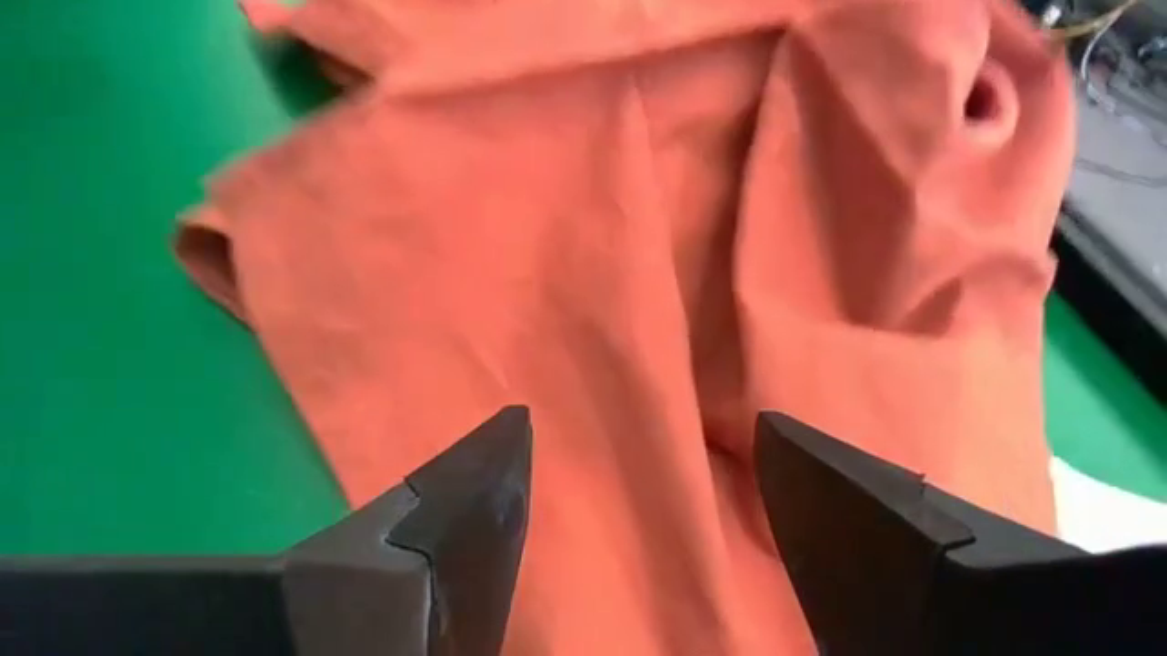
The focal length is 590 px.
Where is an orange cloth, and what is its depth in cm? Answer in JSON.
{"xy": [650, 217], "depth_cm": 15.4}
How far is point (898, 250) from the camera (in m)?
0.157
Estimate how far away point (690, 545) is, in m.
0.129
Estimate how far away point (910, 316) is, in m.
0.160
